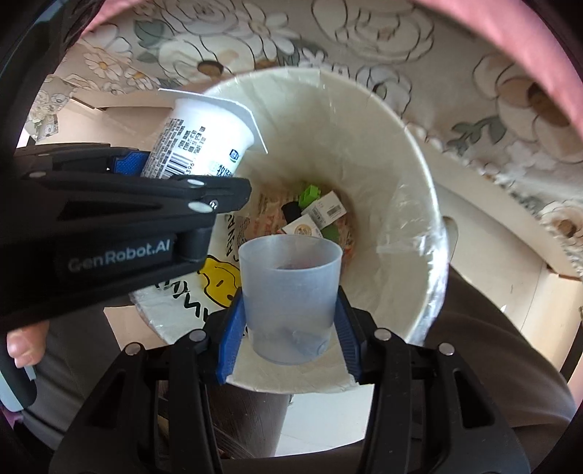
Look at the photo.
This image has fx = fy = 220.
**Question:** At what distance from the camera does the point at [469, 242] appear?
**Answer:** 364mm

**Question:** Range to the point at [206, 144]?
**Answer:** 93mm

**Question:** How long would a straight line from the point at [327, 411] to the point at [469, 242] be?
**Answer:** 541mm

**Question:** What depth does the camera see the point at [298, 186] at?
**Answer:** 380mm

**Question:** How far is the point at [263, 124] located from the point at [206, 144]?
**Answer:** 132mm

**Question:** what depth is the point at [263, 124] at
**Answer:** 203mm

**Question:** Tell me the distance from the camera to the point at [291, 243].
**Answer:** 121mm

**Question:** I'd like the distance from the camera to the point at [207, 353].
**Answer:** 71mm

